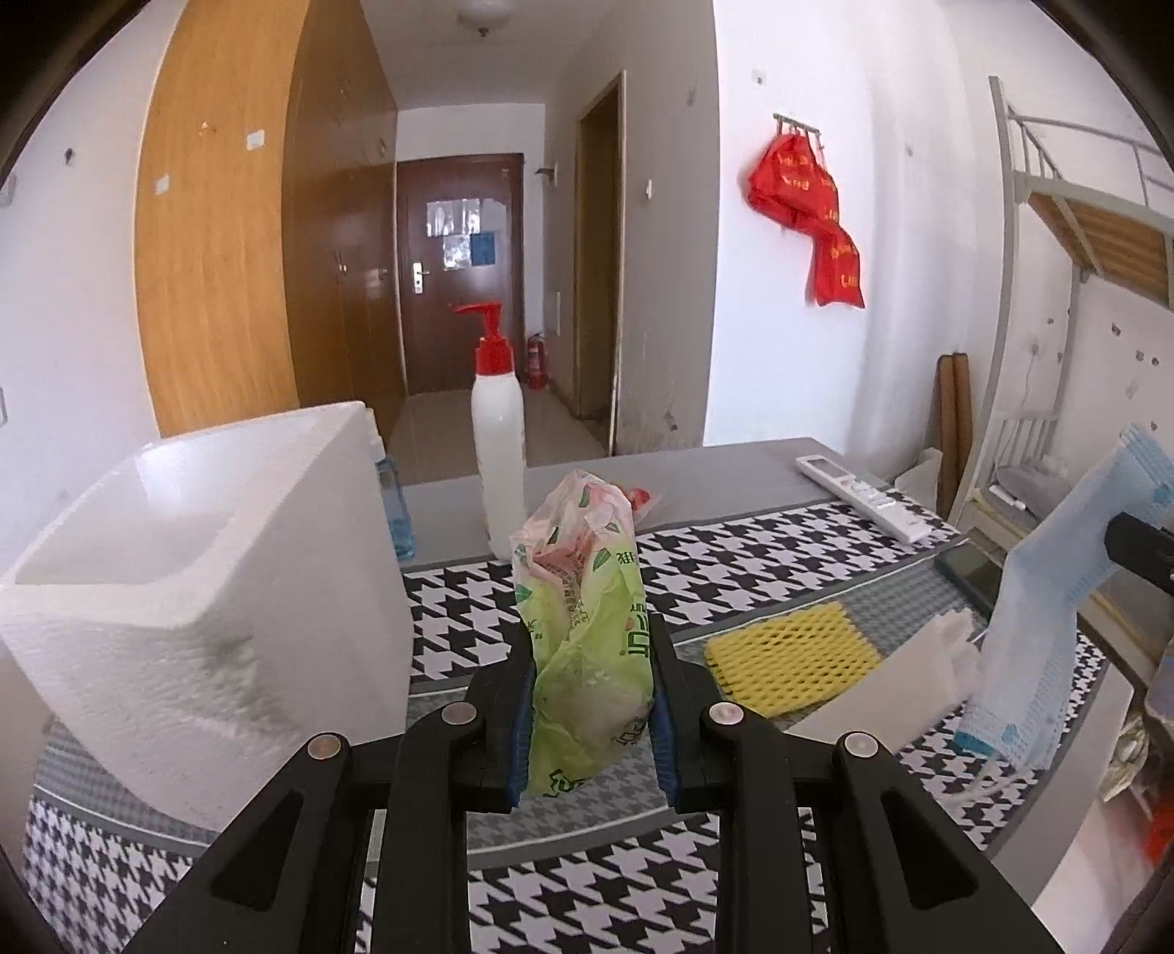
Width across the green tissue pack, please. Tell me briefly.
roughly 1.1 inches
What's the camera depth reading for the houndstooth cloth? Answer in a sentence.
That's 13.8 inches.
Find the distance between the white foam box at (213, 588) and the green tissue pack at (588, 624). Answer in a sentence.
I'd say 3.7 inches.
